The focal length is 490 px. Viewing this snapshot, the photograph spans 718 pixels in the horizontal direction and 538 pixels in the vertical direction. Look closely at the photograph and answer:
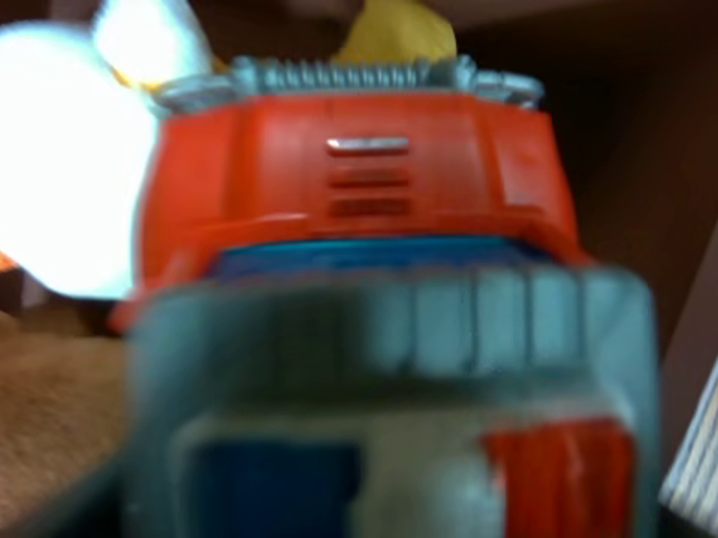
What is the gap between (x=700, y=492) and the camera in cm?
17.2

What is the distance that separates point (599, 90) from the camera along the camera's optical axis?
14.8 centimetres

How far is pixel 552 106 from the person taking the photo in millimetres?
151

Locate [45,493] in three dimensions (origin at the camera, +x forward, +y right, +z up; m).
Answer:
(0.101, -0.066, -0.047)

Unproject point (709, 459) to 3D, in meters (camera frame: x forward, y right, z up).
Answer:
(0.169, 0.124, -0.067)

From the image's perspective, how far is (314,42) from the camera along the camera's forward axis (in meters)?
0.16

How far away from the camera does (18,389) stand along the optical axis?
0.360 feet

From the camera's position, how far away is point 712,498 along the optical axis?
0.17 meters

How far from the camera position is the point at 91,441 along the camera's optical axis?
106 mm

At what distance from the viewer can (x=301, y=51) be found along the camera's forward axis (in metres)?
0.16

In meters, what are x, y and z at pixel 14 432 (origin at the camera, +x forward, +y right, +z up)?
(0.105, -0.075, -0.036)

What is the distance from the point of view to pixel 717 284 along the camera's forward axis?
0.07 m
